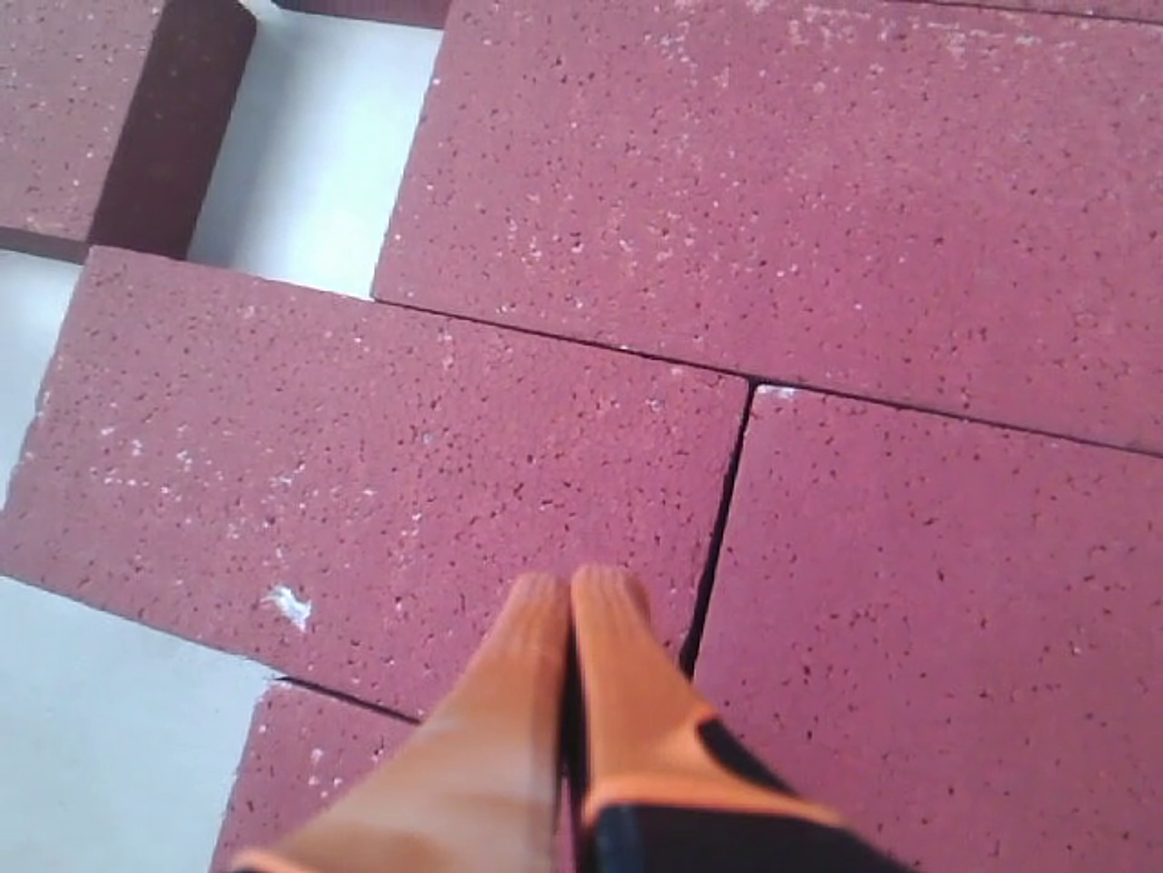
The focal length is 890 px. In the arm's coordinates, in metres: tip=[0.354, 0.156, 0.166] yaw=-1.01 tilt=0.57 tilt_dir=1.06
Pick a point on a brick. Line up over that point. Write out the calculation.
Brick: at (931, 644)
Where the gripper would land: (707, 577)
Gap right in the image ≈ 0.058 m
Gap up in the image ≈ -0.014 m
Image right, in the arm's axes = (cos(yaw), sin(yaw)) = (cos(-1.01), sin(-1.01)) = (0.532, -0.847)
Image up, in the arm's axes = (-sin(yaw), cos(yaw)) = (0.847, 0.532)
Move = gap right × image right + gap up × image up = 0.058 × (0.532, -0.847) + (-0.014) × (0.847, 0.532) = (0.019, -0.057) m
Goal = tip + move = (0.354, 0.156) + (0.019, -0.057) = (0.373, 0.099) m
Distance to move = √(0.019² + (-0.057)²) = 0.060 m
Lined up already (within 0.02 m)? 0.060 ≥ 0.02, so no
